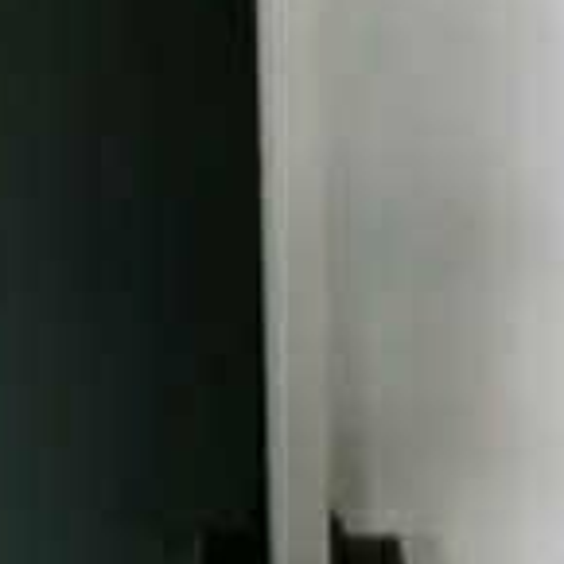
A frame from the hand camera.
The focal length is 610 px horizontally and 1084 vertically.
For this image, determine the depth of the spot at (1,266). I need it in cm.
I'd estimate 12.9 cm.
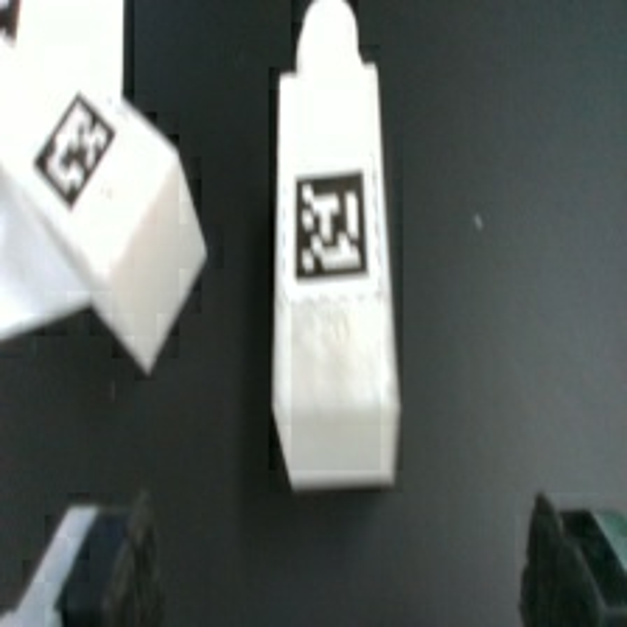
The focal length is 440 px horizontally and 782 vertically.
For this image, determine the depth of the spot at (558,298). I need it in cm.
I'd estimate 14.5 cm.
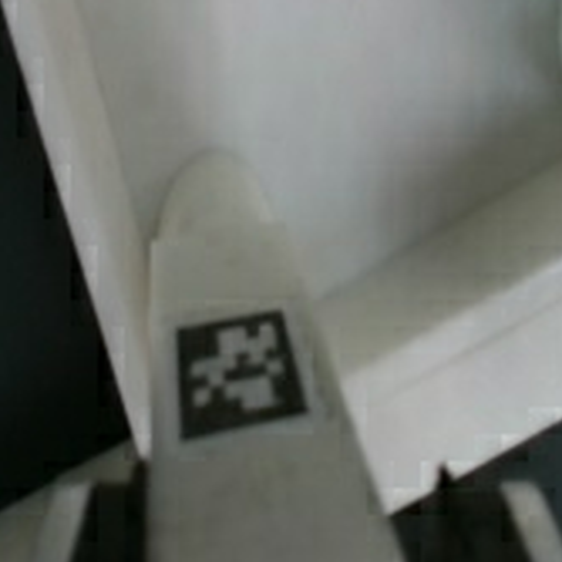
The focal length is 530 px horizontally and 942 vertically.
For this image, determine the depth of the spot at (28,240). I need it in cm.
I'd estimate 14.5 cm.
